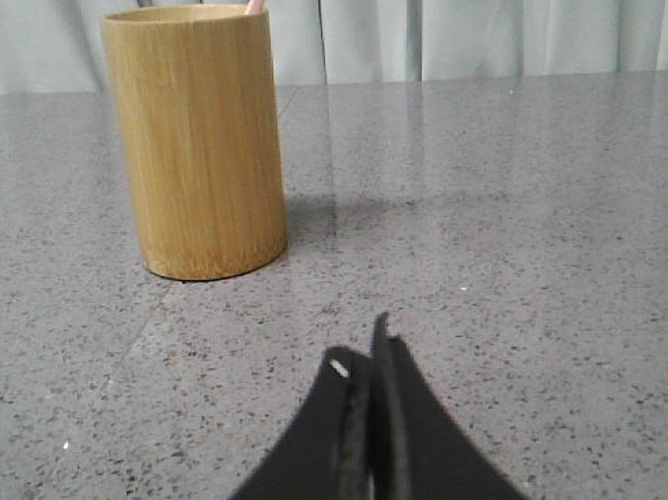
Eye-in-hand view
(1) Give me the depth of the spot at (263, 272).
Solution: 0.355 metres
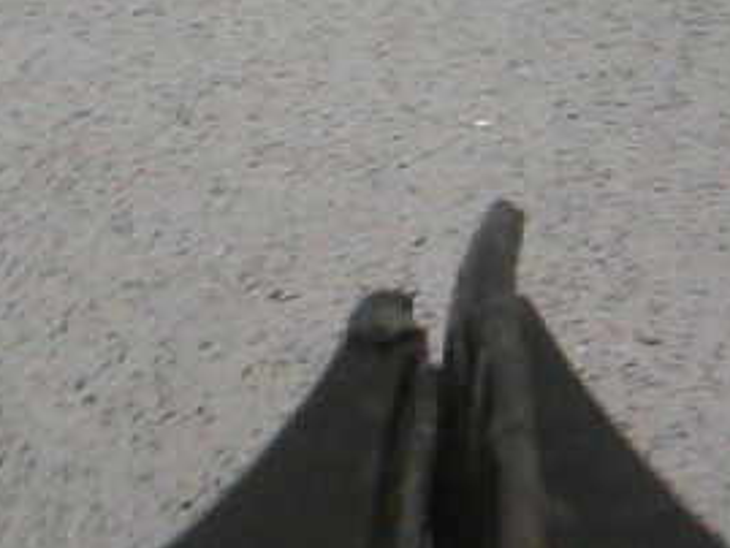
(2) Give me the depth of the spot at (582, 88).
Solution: 0.402 metres
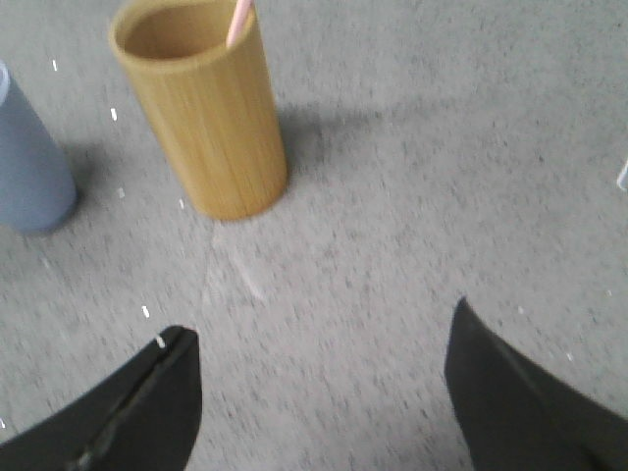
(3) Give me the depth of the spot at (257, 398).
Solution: 0.279 metres
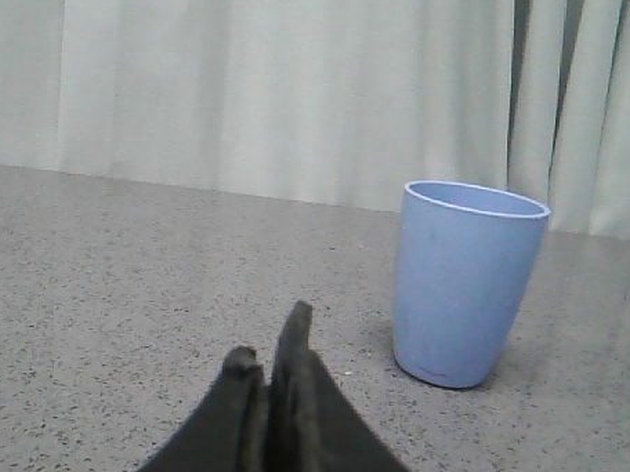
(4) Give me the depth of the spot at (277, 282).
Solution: 0.516 metres
